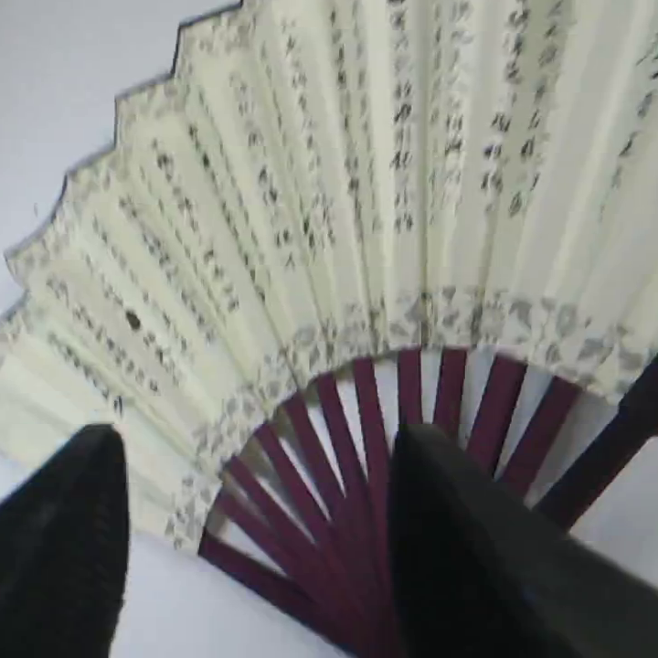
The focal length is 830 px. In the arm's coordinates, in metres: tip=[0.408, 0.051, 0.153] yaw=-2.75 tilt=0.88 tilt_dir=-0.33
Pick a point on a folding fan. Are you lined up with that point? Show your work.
Folding fan: at (402, 185)
Where the gripper would land, going straight down: (614, 471)
Error right in the image ≈ -0.076 m
Error up in the image ≈ 0.103 m
Image right, in the arm's axes = (cos(yaw), sin(yaw)) = (cos(-2.75), sin(-2.75)) = (-0.924, -0.382)
Image up, in the arm's axes = (-sin(yaw), cos(yaw)) = (0.382, -0.924)
Move = error right × image right + error up × image up = -0.076 × (-0.924, -0.382) + 0.103 × (0.382, -0.924) = (0.110, -0.066) m
Target = tip + move = (0.408, 0.051) + (0.110, -0.066) = (0.518, -0.015) m
Distance to move = √(0.110² + (-0.066)²) = 0.128 m
Lined up (within 0.02 m)? 0.128 ≥ 0.02, so no
